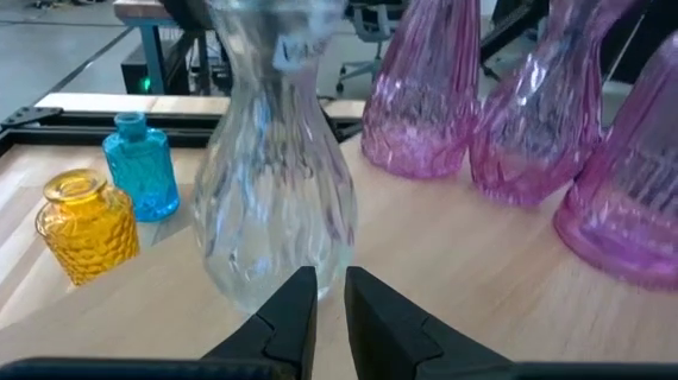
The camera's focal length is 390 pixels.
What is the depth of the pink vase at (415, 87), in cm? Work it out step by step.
Physical size ≈ 5.6 cm
Edge pixels: (375, 86), (476, 90)
Apparent size = √((476 − 375)² + (90 − 86)²) = 101 px
Depth = focal length × physical size / apparent size = 390 × 5.6 / 101 = 21.6 cm
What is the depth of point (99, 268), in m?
0.319
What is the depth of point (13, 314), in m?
0.320
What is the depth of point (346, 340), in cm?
14.8
